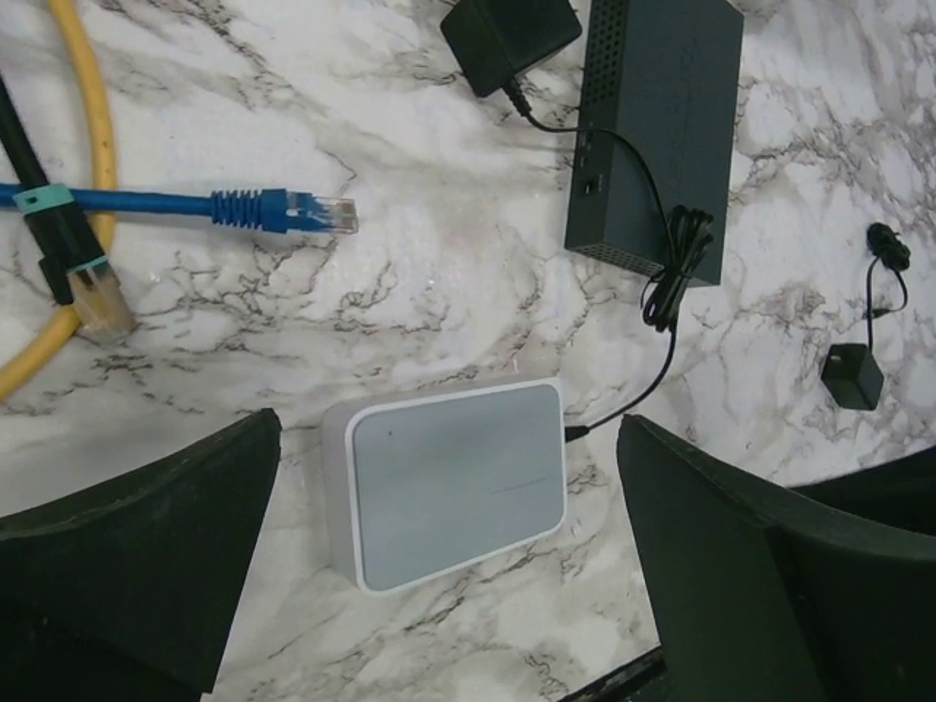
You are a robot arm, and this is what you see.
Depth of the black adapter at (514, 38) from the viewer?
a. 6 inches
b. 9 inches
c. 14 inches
b
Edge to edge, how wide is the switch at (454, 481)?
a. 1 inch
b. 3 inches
b
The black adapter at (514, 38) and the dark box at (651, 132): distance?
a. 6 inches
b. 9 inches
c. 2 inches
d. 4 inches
d
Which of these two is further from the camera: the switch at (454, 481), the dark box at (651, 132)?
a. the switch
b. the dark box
b
